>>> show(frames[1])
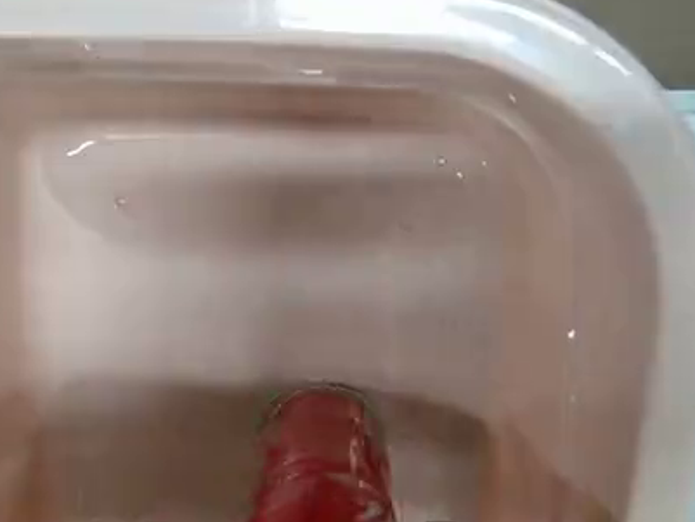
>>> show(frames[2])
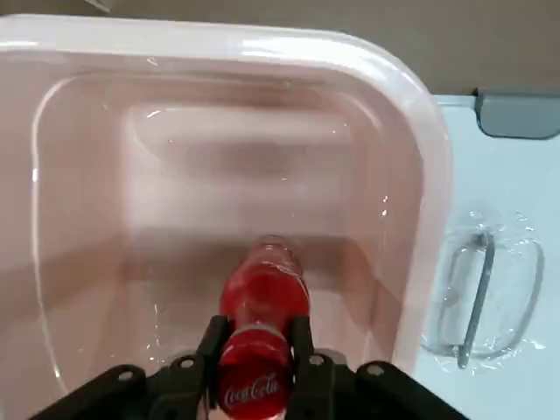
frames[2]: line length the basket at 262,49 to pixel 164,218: 8.3 inches
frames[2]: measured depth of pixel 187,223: 11.8 inches
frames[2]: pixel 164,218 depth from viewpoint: 11.9 inches
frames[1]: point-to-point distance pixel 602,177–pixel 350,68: 2.0 inches
